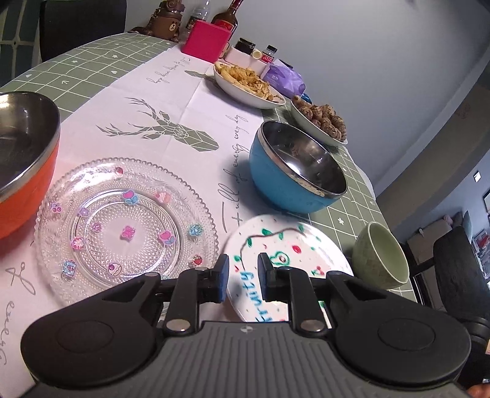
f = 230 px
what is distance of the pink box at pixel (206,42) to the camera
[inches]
Around 21.9 inches.

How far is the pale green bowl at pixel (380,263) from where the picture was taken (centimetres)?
Around 22.5 centimetres.

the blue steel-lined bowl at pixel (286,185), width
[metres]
Around 0.110 metres.

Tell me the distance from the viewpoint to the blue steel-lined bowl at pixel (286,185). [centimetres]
Around 22.6 centimetres.

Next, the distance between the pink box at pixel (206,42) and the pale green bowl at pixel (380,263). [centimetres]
Around 70.4 centimetres.

